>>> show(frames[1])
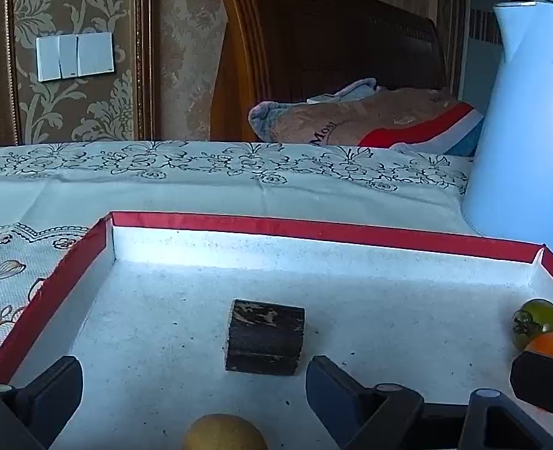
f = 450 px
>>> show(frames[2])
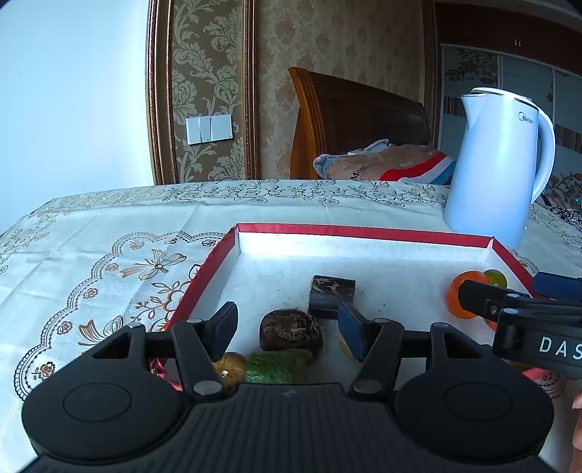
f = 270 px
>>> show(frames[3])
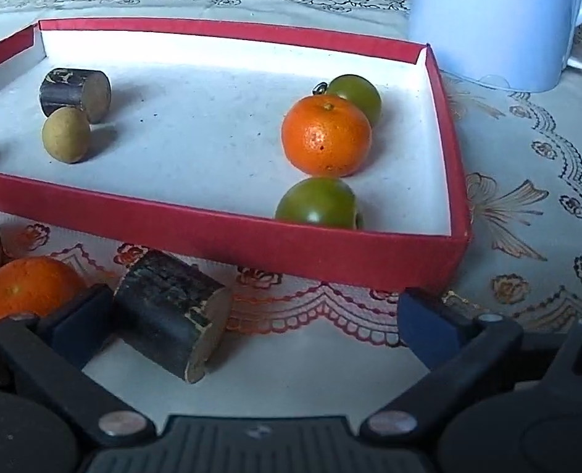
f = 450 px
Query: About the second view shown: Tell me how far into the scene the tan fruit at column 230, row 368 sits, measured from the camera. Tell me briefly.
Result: It's 0.139 metres away.
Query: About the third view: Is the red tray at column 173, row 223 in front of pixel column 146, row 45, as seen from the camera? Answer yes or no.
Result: yes
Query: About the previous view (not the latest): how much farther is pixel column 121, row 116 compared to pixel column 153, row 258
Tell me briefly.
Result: About 0.351 metres further away.
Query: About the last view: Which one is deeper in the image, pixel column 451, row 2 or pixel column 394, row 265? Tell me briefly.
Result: Pixel column 451, row 2 is deeper.
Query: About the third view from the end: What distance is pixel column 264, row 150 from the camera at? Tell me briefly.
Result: It's about 0.551 metres away.
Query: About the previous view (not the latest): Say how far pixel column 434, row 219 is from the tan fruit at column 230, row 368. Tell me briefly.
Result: Approximately 0.392 metres.
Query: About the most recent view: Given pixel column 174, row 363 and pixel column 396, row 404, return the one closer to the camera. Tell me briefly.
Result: Pixel column 396, row 404, it seems.
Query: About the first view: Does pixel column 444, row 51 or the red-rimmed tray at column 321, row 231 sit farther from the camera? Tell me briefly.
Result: Pixel column 444, row 51.
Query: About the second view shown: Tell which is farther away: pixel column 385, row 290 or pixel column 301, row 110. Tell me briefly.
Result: Pixel column 301, row 110, it's more distant.
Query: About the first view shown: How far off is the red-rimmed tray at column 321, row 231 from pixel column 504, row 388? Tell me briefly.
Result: It's about 0.148 metres.
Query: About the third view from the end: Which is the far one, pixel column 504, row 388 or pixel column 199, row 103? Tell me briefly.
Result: Looks like pixel column 199, row 103.
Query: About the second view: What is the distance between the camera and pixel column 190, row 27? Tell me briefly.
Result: I'd estimate 0.629 metres.
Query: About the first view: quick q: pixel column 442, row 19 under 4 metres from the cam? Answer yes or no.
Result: yes
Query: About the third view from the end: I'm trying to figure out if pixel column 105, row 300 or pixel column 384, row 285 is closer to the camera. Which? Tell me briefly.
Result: I'd say pixel column 105, row 300.
